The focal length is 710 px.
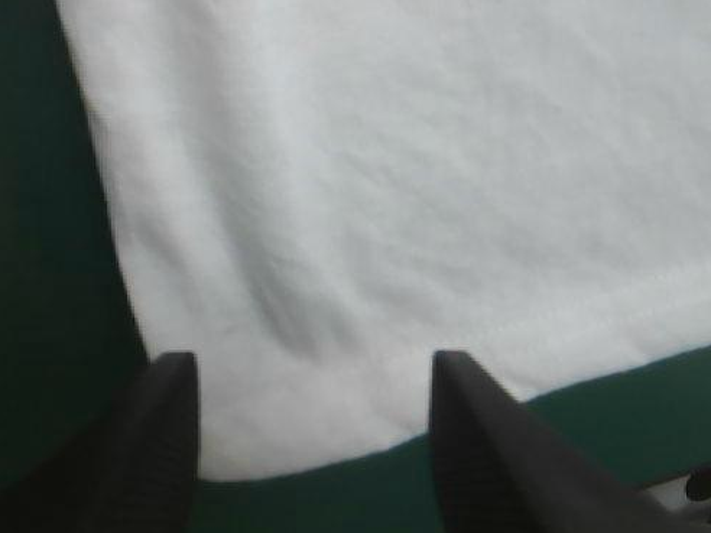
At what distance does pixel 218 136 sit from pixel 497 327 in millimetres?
80

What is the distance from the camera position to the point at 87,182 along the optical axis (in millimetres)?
135

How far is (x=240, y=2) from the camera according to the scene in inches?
4.98

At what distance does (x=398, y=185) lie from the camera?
15.1cm

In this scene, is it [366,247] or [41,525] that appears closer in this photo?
[41,525]

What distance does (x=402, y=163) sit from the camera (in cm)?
14.9

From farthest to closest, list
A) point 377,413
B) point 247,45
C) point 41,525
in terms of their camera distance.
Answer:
point 377,413 > point 247,45 > point 41,525

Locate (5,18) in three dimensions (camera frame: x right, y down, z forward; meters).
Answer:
(-0.061, -0.043, 0.120)

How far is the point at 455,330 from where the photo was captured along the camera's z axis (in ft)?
0.558

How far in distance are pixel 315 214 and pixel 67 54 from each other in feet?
0.186

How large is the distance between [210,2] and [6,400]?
0.092 metres

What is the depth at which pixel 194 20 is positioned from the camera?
126 mm

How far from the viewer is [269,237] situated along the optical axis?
14.6 centimetres

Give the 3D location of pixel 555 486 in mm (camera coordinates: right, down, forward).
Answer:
(21, 23, 81)

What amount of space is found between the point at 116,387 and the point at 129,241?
1.36 inches

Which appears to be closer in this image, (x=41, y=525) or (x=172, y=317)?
(x=41, y=525)

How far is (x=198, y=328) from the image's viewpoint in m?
0.152

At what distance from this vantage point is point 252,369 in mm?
161

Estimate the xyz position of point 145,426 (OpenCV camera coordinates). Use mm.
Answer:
(-26, 20, 90)

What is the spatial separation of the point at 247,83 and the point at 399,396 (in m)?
0.083

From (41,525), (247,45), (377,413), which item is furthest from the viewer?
(377,413)

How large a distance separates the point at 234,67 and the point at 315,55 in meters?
0.016
